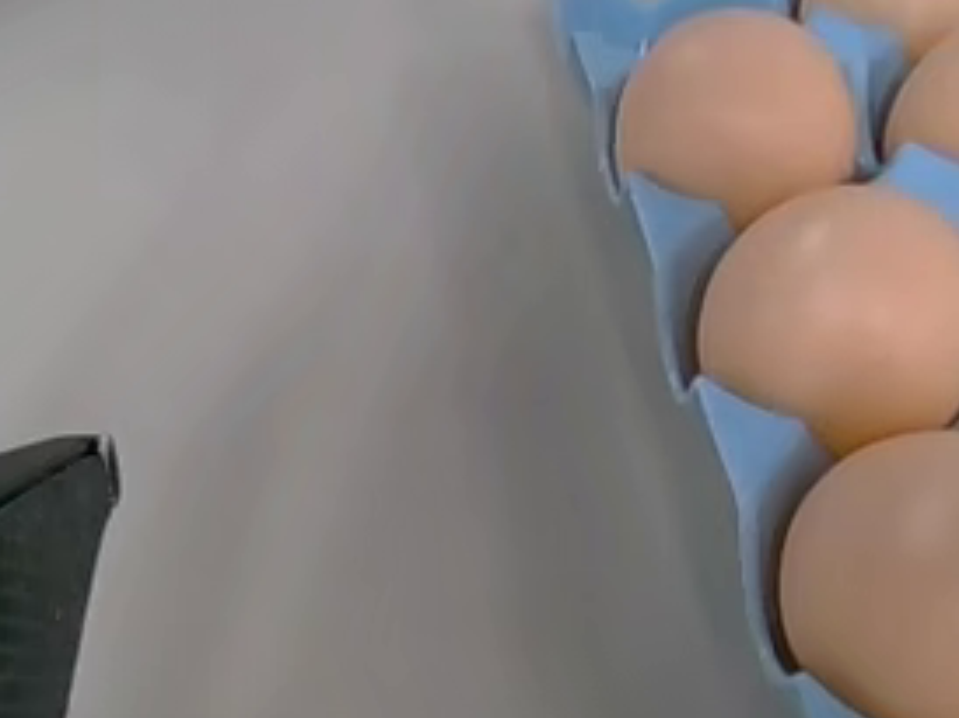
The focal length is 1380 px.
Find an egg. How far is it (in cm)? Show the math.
Position in the image: (845, 313)
Opposite edges: (794, 416), (919, 205)
Apparent size = sqrt((919 - 794)^2 + (416 - 205)^2) = 245 px
Actual size ≈ 3.4 cm
Depth = focal length * actual size / apparent size = 1380 * 3.4 / 245 = 19.2 cm
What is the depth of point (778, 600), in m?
0.172
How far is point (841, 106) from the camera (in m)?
0.223
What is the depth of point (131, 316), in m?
0.236
